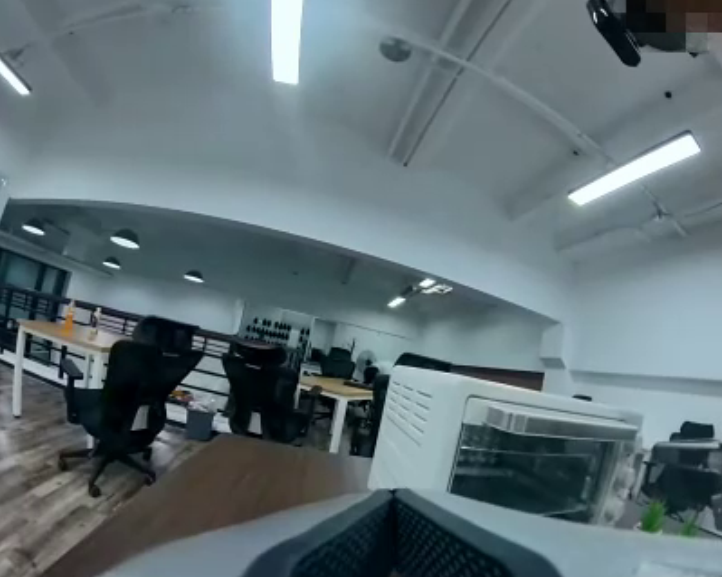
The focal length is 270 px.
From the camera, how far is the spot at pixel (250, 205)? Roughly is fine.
2.6 meters
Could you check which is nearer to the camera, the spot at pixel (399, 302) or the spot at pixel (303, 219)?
The spot at pixel (303, 219)
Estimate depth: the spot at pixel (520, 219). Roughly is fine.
3.0 meters
